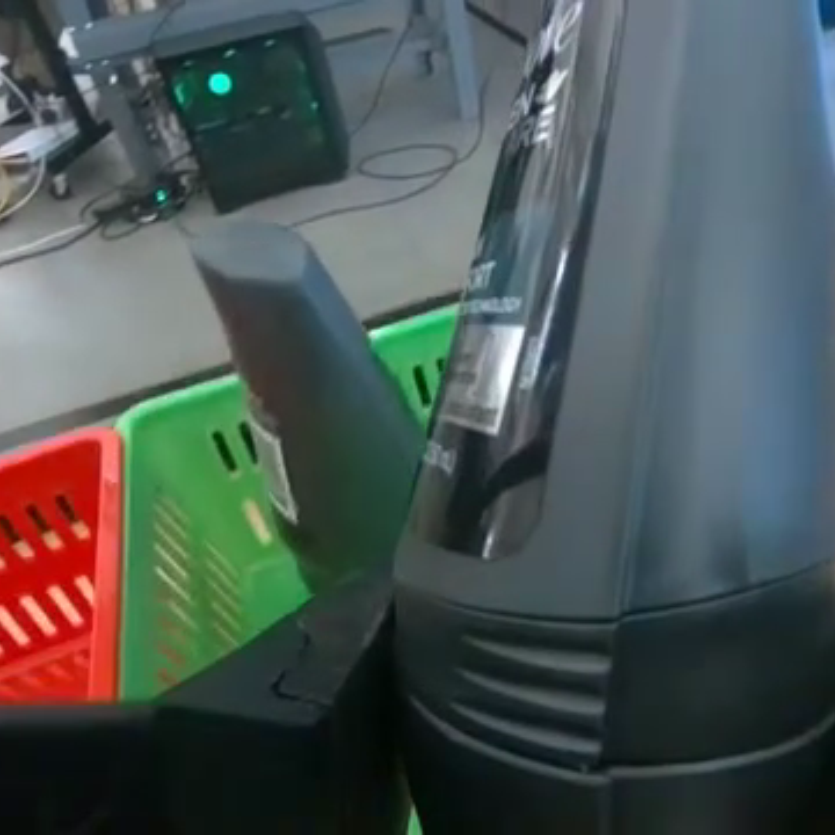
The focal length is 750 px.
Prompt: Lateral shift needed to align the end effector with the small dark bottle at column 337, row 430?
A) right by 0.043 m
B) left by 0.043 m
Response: B)

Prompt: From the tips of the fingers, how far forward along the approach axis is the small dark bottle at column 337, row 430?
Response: 0.028 m

